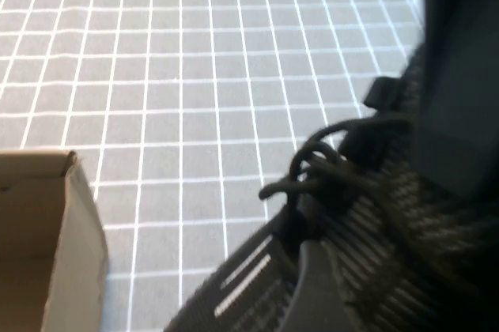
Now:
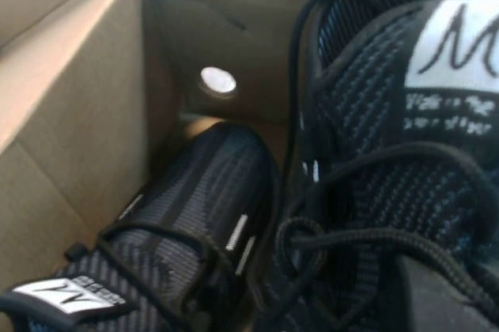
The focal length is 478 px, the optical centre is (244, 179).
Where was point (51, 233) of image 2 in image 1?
out of view
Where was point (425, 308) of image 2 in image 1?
on the gripper
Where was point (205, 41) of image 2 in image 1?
out of view
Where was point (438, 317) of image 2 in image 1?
on the gripper
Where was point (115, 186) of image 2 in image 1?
out of view
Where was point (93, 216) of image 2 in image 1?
out of view
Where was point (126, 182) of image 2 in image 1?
out of view
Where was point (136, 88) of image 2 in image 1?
out of view
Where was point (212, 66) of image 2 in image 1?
out of view
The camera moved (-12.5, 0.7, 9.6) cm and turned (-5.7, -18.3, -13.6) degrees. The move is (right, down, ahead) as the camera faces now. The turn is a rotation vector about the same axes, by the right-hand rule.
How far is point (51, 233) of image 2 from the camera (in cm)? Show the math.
Match in image 1: out of view, so can't triangulate
Estimated depth ~ 22.6 cm
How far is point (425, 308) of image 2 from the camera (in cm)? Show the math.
Match in image 1: it moves with the camera, so can't triangulate
Estimated depth ~ 8.0 cm
